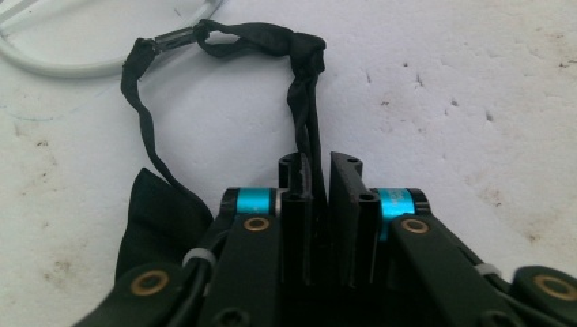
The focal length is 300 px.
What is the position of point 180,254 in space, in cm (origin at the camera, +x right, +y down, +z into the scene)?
(-3.3, 2.8, 9.1)

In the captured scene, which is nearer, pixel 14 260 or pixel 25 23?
pixel 14 260

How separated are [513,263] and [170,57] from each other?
0.161 meters

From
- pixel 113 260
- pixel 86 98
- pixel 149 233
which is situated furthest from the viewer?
pixel 86 98

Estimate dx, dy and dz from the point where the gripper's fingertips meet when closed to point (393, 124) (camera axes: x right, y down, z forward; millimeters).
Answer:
(33, -23, 6)

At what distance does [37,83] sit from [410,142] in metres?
0.170

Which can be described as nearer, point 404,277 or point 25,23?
point 404,277

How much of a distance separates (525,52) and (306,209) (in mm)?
123

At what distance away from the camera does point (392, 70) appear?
0.415 feet

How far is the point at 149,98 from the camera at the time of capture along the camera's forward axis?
0.131 meters

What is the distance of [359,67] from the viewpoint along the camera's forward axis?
0.128m

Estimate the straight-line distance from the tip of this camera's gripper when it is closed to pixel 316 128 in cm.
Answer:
2.3

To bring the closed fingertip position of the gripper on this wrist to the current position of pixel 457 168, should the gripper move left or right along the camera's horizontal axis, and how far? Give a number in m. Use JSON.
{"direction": "right", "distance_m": 0.055}

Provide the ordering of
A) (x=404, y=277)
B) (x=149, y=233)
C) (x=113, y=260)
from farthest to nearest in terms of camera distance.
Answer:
(x=113, y=260), (x=149, y=233), (x=404, y=277)

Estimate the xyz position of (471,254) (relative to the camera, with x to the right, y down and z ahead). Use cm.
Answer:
(4.0, 2.0, 6.4)

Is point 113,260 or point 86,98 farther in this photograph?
point 86,98

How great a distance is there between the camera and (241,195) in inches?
3.21

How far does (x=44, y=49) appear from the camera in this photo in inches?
5.62

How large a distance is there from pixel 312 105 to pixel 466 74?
6.6 centimetres

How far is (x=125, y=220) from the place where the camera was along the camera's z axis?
117 millimetres

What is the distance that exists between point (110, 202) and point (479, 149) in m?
0.148

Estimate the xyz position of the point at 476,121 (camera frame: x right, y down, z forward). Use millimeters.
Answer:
(75, -17, 117)

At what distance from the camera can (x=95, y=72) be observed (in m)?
0.135

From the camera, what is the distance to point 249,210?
0.259 ft

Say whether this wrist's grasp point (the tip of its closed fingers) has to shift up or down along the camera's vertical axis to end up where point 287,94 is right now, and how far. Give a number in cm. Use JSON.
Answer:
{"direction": "up", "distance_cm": 3.7}

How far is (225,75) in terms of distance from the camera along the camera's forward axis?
0.132 meters

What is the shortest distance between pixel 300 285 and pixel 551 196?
10.0 centimetres
